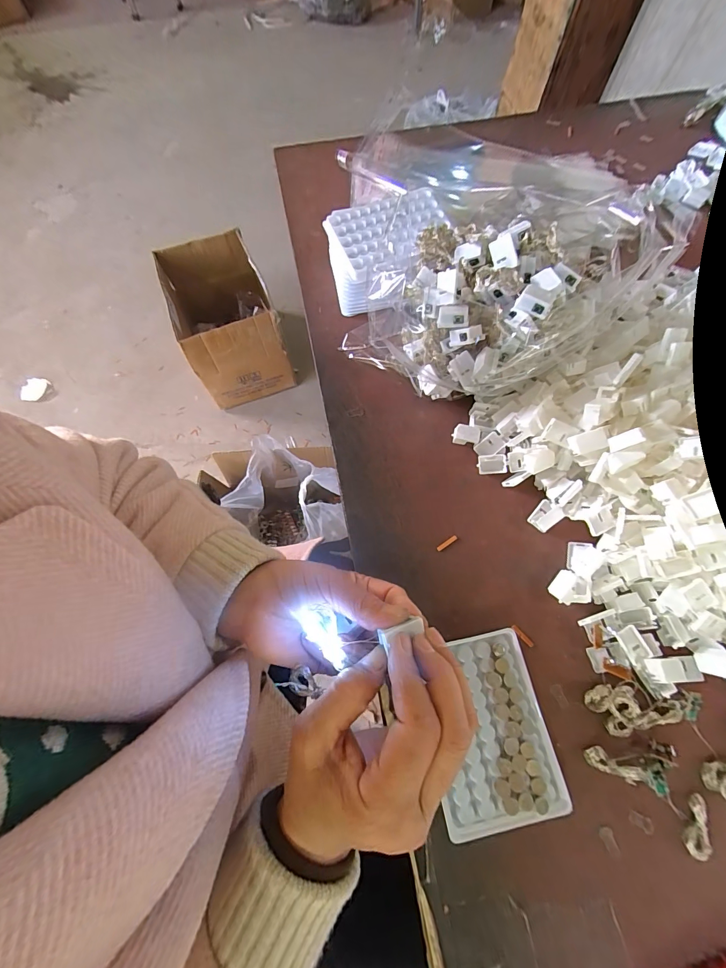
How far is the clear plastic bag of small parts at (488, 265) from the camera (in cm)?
36.7
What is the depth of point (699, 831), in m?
0.263
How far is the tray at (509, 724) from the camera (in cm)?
28.8
